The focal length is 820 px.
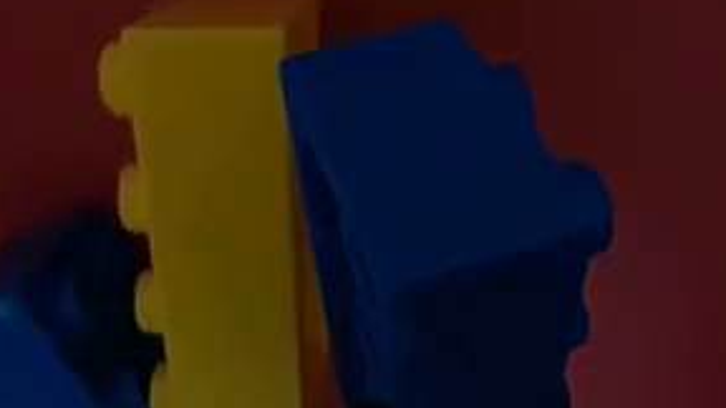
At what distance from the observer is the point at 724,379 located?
151 mm

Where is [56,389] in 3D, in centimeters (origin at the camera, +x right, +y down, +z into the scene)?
(-4.4, 2.7, 11.7)

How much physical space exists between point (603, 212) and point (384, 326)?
2.1 cm

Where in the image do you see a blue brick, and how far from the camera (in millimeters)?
[444, 255], 68 millimeters

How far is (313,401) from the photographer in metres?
0.124

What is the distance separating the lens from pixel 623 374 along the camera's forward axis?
153mm

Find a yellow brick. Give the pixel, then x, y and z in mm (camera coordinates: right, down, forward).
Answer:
(223, 227), at (-18, 3, 109)

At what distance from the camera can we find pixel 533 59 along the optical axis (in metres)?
0.133

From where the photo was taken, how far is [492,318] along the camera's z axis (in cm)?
7.3

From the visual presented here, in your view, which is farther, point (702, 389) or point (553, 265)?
point (702, 389)

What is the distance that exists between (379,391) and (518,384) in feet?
0.051

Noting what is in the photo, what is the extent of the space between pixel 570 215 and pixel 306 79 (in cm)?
3.0

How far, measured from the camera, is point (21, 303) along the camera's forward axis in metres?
0.114

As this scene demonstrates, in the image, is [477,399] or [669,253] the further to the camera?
[669,253]

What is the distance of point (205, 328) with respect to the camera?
11.5 centimetres

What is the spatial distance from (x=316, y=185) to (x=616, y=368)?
94 millimetres

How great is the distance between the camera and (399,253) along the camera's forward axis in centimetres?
6.9

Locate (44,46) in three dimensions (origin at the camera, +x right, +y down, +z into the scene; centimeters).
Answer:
(-5.0, -2.5, 13.6)

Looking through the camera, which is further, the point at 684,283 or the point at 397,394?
the point at 684,283
